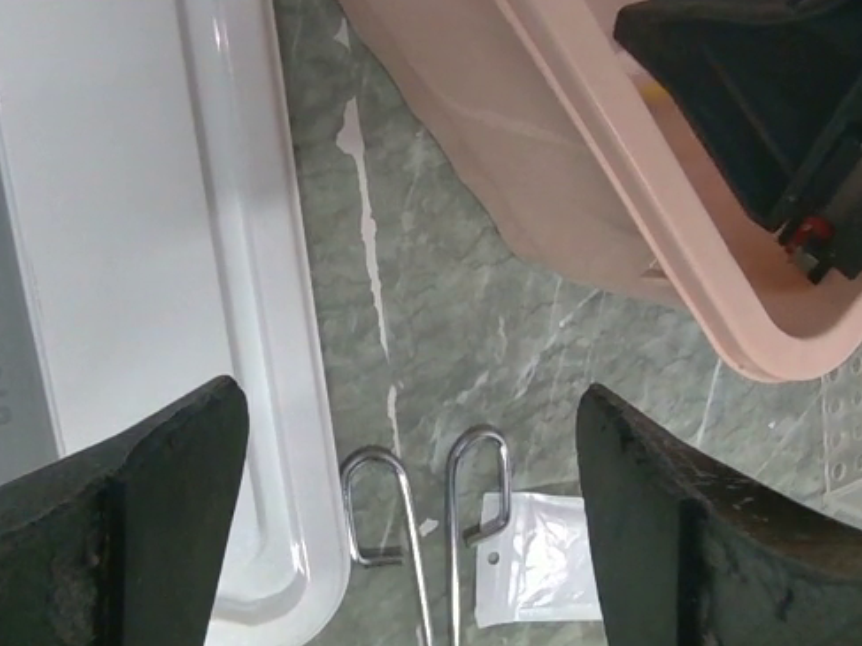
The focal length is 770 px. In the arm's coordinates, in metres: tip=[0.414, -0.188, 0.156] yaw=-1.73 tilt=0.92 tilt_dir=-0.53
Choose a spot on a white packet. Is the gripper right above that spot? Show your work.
White packet: pixel (542, 556)
Spot straight below the gripper: (258, 333)
Offset right in the picture ≈ 0.129 m
Offset up in the picture ≈ -0.104 m
Picture right, in the arm's axes = (cos(yaw), sin(yaw)) = (cos(-1.73), sin(-1.73)) = (-0.159, -0.987)
Picture up, in the arm's axes = (-sin(yaw), cos(yaw)) = (0.987, -0.159)
Move = offset right × picture right + offset up × picture up = 0.129 × (-0.159, -0.987) + (-0.104) × (0.987, -0.159) = (-0.123, -0.111) m
New position = tip + move = (0.414, -0.188) + (-0.123, -0.111) = (0.291, -0.299) m
Length of the move = √((-0.123)² + (-0.111)²) = 0.166 m
Lined up (within 0.02 m)? 0.166 ≥ 0.02, so no
